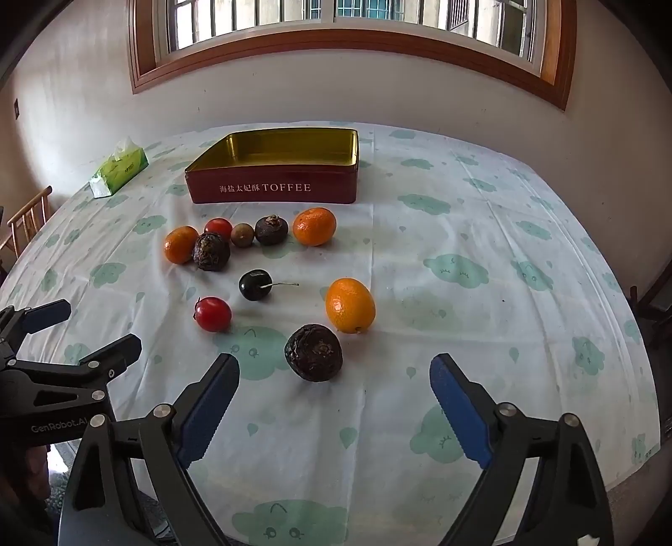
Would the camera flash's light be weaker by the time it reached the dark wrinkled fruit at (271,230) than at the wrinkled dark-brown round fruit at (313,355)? yes
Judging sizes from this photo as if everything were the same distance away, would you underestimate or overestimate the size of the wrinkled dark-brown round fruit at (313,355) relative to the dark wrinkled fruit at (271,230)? overestimate
